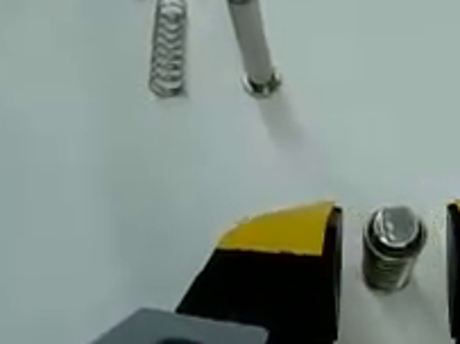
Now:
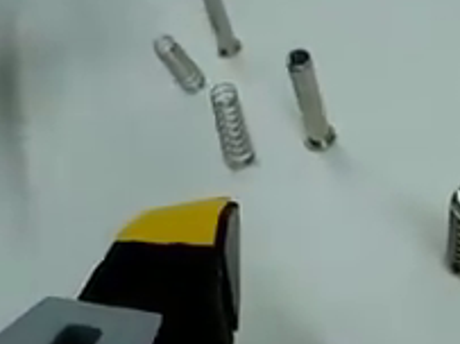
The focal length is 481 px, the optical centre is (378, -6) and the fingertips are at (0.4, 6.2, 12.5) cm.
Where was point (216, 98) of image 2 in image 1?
[162, 10]
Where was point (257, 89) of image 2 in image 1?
[211, 6]
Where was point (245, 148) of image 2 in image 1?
[177, 74]
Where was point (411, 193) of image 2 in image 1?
[349, 171]
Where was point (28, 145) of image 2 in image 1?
out of view
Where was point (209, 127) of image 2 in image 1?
[146, 42]
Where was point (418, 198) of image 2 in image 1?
[355, 171]
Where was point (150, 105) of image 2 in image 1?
[99, 4]
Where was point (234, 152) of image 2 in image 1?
[163, 77]
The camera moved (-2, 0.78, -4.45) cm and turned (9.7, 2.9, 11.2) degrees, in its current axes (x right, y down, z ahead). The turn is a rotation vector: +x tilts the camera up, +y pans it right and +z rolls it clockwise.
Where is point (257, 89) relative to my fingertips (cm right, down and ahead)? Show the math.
In image 1: (211, 6)
Lens distortion: small
Corrected for the turn = (211, 6) rotated by (-9.7, -2.9, -11.2) degrees = (193, 126)
Shift in x = 193 - 257 = -64 px
Pixels from centre = 193 - 378 = -185 px
Depth = (focal length * move right - pixels from centre * move ahead) / shift = (481 * (-2) - (-185) * (-4.45)) / (-64) = (-962 - 823.25) / (-64) = -1785.25 / (-64) = 27.9 cm
Right of the camera ~ -7.3 cm
Down from the camera ~ 5.7 cm
Offset = (right, down, depth) - fingertips = (-7.3, 5.7, 27.9) - (0.4, 6.2, 12.5) = (-7.7, -0.5, 15.4) cm
Is that point where the fingertips would close? no
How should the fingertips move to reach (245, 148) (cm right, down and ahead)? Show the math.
In image 1: (177, 74)
Lens distortion: large, but it has little effect on this depth
Corrected for the turn = (177, 74) rotated by (-9.7, -2.9, -11.2) degrees = (166, 207)
Shift in x = 166 - 245 = -79 px
Pixels from centre = 166 - 378 = -212 px
Depth = (focal length * move right - pixels from centre * move ahead) / shift = (481 * (-2) - (-212) * (-4.45)) / (-79) = (-962 - 943.4) / (-79) = -1905.4 / (-79) = 24.1 cm
Right of the camera ~ -7.1 cm
Down from the camera ~ 8.2 cm
Offset = (right, down, depth) - fingertips = (-7.1, 8.2, 24.1) - (0.4, 6.2, 12.5) = (-7.5, 2.0, 11.6) cm
Is that point where the fingertips would close? no
